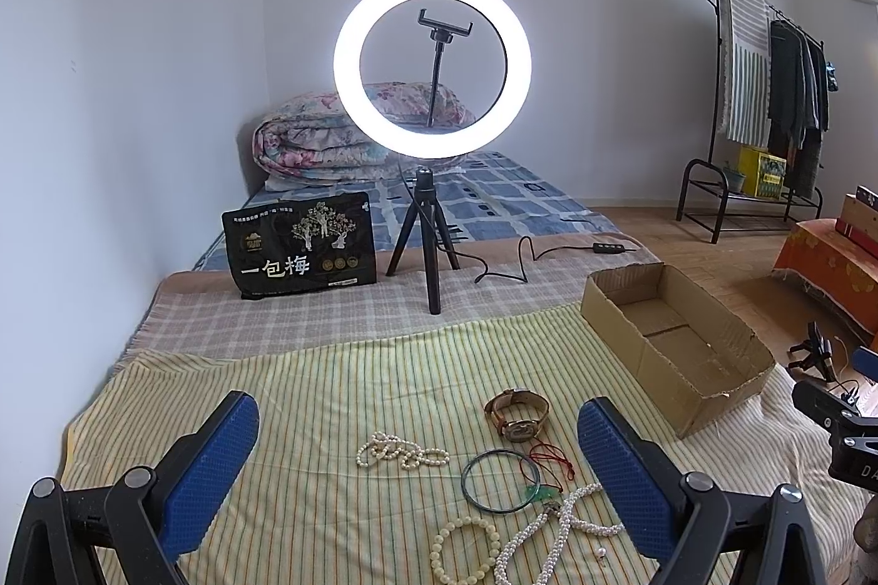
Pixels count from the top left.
Looking at the black bag, how wide is it?
Answer: 14.2 cm.
Which one is closer to the lens, the tripod @ (425, 207) or the striped cloth @ (310, 569), in this image?
Answer: The striped cloth.
How far off is the black bag from whoever took this picture?
Answer: 57.2 cm.
